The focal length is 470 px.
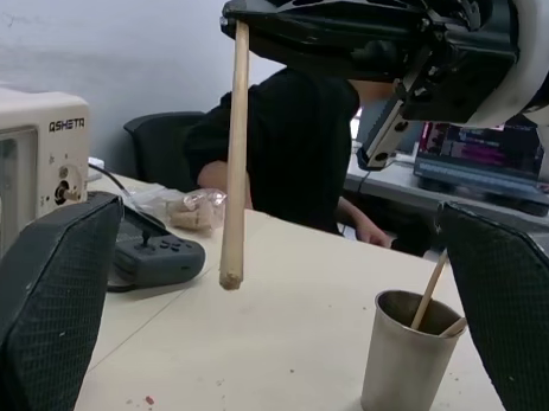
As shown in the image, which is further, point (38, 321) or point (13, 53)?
point (13, 53)

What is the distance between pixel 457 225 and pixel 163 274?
15.83 inches

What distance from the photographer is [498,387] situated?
8.3 centimetres

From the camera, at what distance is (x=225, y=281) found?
0.333 ft

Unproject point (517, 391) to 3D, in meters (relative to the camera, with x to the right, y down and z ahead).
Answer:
(0.039, 0.030, 0.078)

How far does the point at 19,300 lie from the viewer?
0.059m

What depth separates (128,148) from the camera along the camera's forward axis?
1027mm

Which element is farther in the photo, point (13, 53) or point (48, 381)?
point (13, 53)

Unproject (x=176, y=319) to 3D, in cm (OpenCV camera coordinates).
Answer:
(-9.1, 10.5, 42.5)

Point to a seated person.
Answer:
(286, 153)

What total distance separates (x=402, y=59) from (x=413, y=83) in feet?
0.034

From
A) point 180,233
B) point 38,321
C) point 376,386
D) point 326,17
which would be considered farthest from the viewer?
point 180,233

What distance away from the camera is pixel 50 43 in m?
0.780

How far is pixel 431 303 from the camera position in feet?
1.159

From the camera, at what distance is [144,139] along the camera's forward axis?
94.5 centimetres

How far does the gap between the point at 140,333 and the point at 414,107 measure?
0.309 meters

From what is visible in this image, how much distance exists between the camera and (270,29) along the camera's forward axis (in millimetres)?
156

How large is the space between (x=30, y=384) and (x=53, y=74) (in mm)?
862
